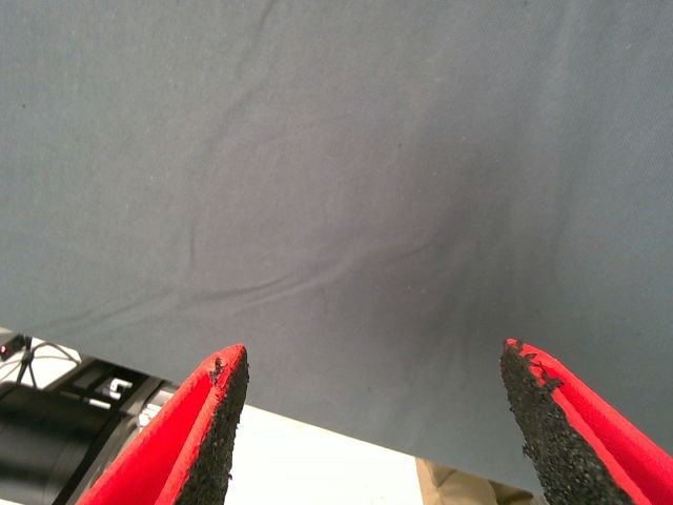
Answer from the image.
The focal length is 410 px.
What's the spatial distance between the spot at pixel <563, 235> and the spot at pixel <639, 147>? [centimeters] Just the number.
5.5
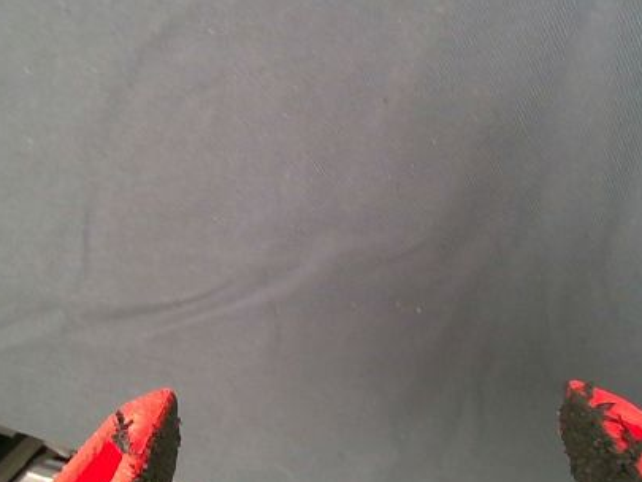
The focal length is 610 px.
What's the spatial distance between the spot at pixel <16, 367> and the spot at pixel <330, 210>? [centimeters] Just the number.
14.9
